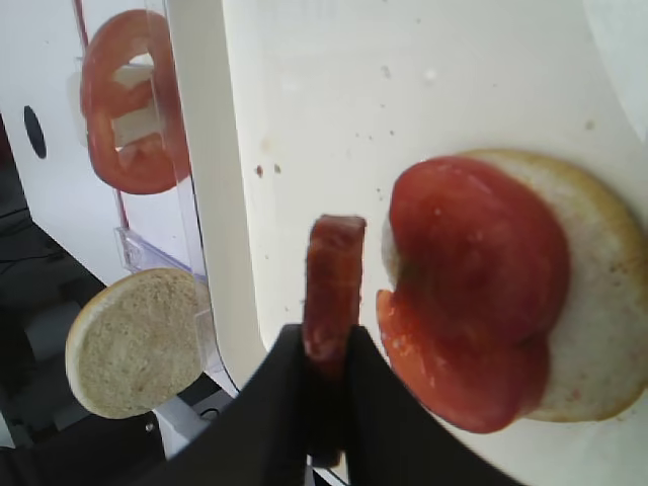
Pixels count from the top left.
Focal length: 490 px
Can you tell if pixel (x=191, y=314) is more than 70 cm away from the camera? No
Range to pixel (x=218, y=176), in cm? 25.4 cm
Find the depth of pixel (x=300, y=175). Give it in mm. 224 mm
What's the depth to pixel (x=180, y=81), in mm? 230 mm
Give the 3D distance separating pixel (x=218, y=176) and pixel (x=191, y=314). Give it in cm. 10.4 cm
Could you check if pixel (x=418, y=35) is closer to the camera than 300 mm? Yes
